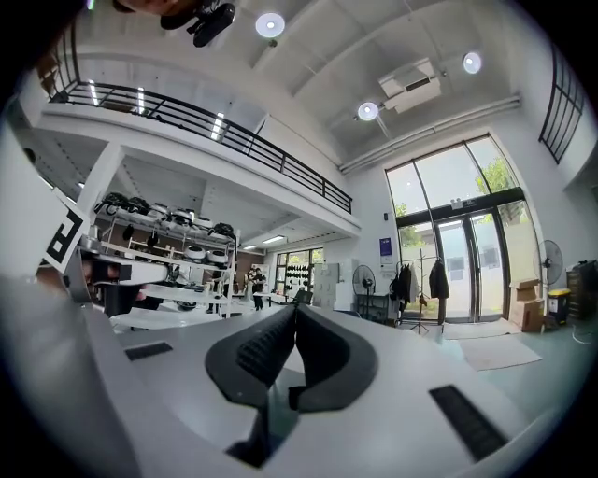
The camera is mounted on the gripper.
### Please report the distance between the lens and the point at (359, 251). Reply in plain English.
The estimated depth of the point at (359, 251) from the camera is 4.0 metres.

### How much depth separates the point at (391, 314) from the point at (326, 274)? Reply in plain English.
Taking the point at (391, 314) as the reference, the point at (326, 274) is farther away by 1.4 metres.

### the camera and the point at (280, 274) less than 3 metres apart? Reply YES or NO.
NO

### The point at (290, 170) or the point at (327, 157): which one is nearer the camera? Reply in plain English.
Of the point at (290, 170) and the point at (327, 157), the shallower in depth is the point at (290, 170).

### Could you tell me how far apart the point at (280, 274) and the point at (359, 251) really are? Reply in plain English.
The distance separating the point at (280, 274) and the point at (359, 251) is roughly 3.7 metres.

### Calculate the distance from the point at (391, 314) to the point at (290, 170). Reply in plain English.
The direct distance between the point at (391, 314) and the point at (290, 170) works out to 4.2 metres.

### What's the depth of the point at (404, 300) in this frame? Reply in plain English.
The point at (404, 300) is at a depth of 2.6 metres.

